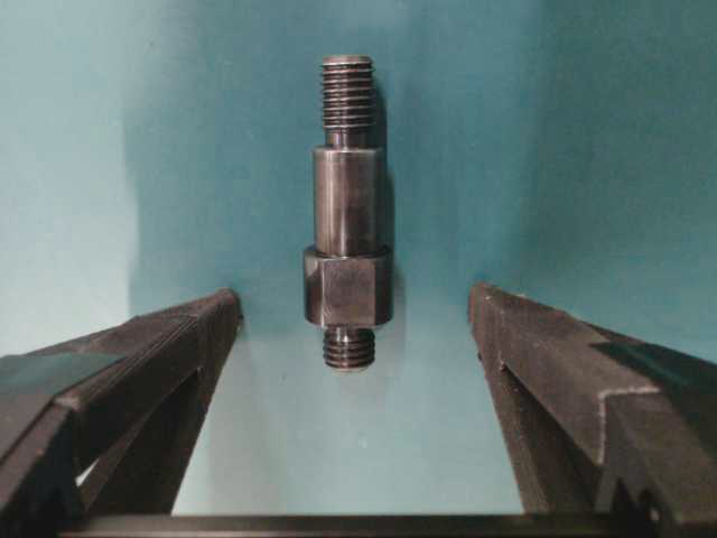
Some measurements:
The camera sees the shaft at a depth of 15.0 cm.
